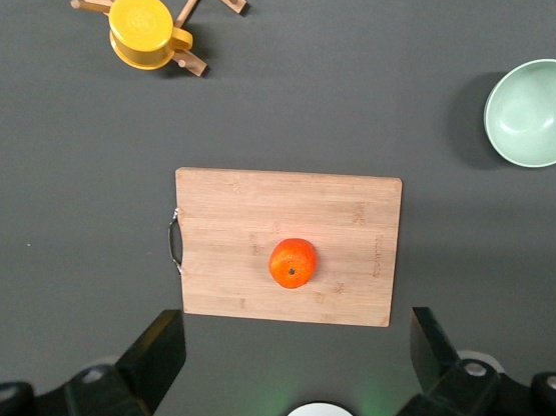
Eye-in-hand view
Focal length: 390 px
Q: Placing ten identical items end to end, which would make the longer row: ten of the wooden board at column 236, row 213 or the orange at column 293, row 260?
A: The wooden board
Q: Scanned at equal distance, which of the orange at column 293, row 260 or the wooden board at column 236, row 213 would fill more pixels of a time-of-flight sensor's image?
A: The wooden board
